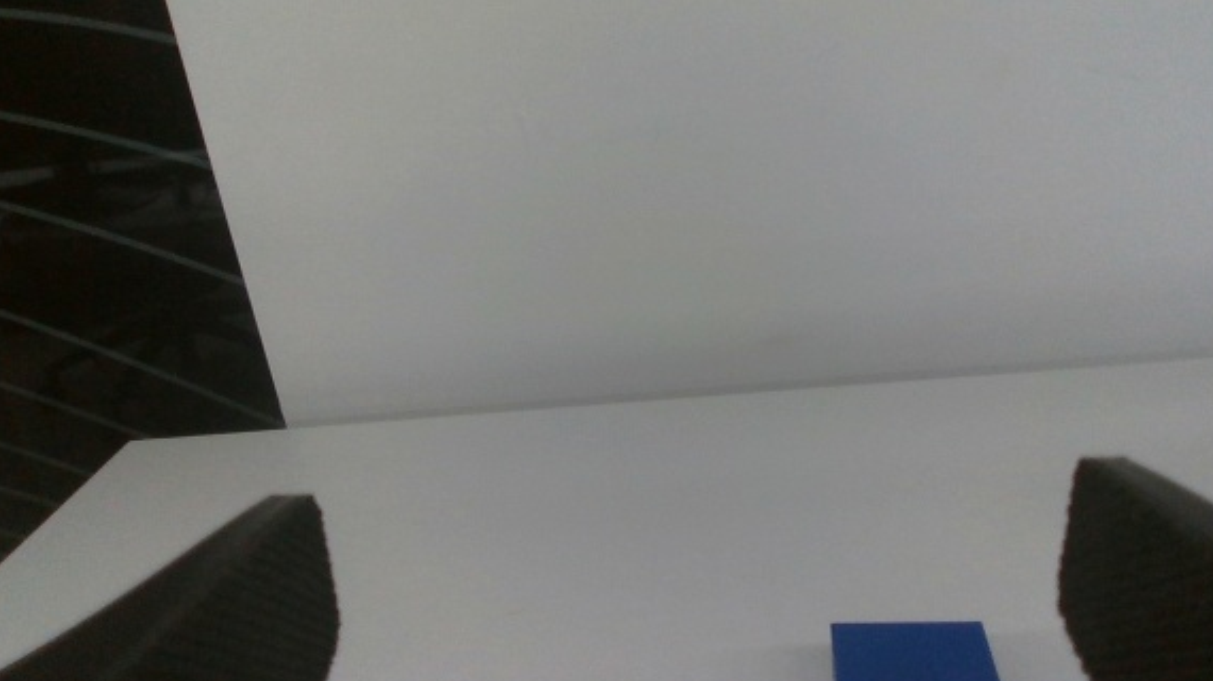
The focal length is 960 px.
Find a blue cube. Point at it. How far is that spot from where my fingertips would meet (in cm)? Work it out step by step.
Where the fingertips would meet: pixel (698, 549), depth ≈ 11.9 cm
Blue cube: pixel (914, 660), depth ≈ 32.0 cm
Ahead = object depth - fingertip depth = 32.0 - 11.9 = 20.1 cm
Right of the fingertips ≈ 7.8 cm
Down from the fingertips ≈ 8.5 cm
Straight-line distance = √(ahead² + right² + down²) = √(20.1² + 7.8² + 8.5²) = 23.2 cm
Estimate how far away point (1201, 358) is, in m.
0.652
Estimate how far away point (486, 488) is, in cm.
52.8
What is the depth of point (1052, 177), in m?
0.606
